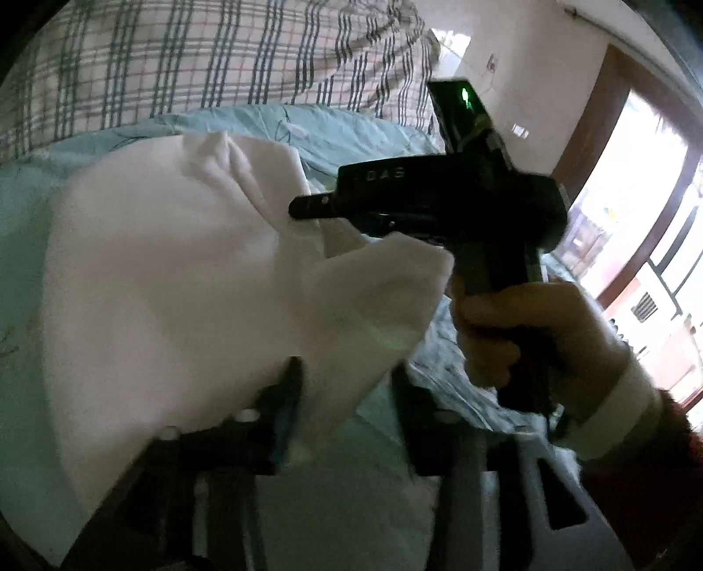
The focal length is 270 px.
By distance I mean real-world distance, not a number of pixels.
Input: What distance is there between pixel 154,389 and pixel 168,379?
Output: 10 mm
Input: Pixel 154,389 — depth?
Output: 101 mm
Input: How far away does pixel 496,94 sit from the point where this was shot?
Output: 982 mm
Input: Pixel 142,126 is how far from the camera?
Output: 232 mm
Input: Could you estimate how far pixel 297,339 is from the camera?
Output: 151 mm
Input: Tell me the distance from the camera to pixel 232,225.
Output: 182 mm
Input: What depth does the camera see pixel 168,379 at?
Output: 108 mm
Input: Depth to pixel 225,173, please.
Output: 202 mm
